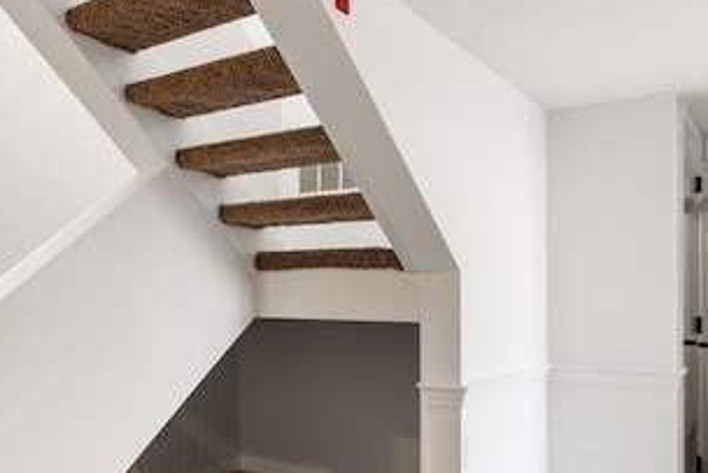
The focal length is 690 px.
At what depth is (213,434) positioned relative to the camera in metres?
4.42

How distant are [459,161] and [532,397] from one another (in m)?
1.34

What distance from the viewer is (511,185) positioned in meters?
3.27

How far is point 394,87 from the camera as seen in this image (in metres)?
2.29

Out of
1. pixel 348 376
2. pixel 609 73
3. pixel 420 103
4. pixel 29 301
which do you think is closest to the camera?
pixel 29 301

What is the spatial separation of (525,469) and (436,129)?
1.74m

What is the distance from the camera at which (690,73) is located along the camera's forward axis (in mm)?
3262

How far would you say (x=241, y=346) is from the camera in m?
4.70

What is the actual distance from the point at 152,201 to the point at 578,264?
2226 mm

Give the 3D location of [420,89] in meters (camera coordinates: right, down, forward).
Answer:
(0.21, -0.50, 2.47)

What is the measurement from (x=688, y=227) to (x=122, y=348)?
3061mm

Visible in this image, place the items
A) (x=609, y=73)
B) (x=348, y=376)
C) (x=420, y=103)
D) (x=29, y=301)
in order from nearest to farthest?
(x=29, y=301), (x=420, y=103), (x=609, y=73), (x=348, y=376)

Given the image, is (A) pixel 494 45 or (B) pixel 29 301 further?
(A) pixel 494 45

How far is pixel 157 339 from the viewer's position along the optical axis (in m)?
2.38

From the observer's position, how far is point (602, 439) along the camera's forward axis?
3551 millimetres

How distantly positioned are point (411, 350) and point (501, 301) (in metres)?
1.18

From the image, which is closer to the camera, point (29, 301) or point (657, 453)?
point (29, 301)

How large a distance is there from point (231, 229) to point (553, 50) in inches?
57.0

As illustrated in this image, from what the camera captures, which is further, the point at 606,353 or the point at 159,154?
the point at 606,353

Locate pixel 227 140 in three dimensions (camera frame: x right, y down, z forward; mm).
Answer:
(-473, -344, 2498)

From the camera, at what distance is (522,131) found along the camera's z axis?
136 inches

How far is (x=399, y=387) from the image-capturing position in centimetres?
417

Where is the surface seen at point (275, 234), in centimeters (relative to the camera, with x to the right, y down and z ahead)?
(-39, 0, 327)
